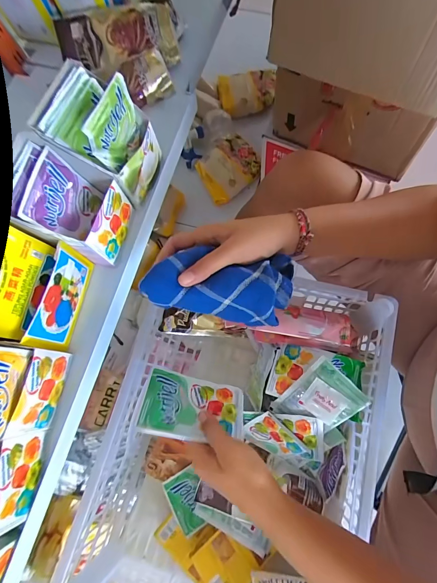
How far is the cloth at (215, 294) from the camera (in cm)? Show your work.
Opposite edges: (142, 278), (291, 296)
True span ≈ 14.8 cm
Apparent span = √((291 - 142)² + (296 - 278)²) = 150 px
Focal length ≈ 290 px
Depth = focal length · true span / apparent span = 290 · 14.8 / 150 = 28.6 cm
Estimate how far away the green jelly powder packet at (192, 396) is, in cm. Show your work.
Opposite edges: (142, 398), (243, 424)
True span ≈ 11.8 cm
Apparent span = √((243 - 142)² + (424 - 398)²) = 104 px
Depth = focal length · true span / apparent span = 290 · 11.8 / 104 = 32.9 cm
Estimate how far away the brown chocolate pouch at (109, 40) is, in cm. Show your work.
Opposite edges: (60, 48), (176, 33)
True span ≈ 16.6 cm
Apparent span = √((176 - 60)² + (48 - 33)²) = 117 px
Depth = focal length · true span / apparent span = 290 · 16.6 / 117 = 41.1 cm
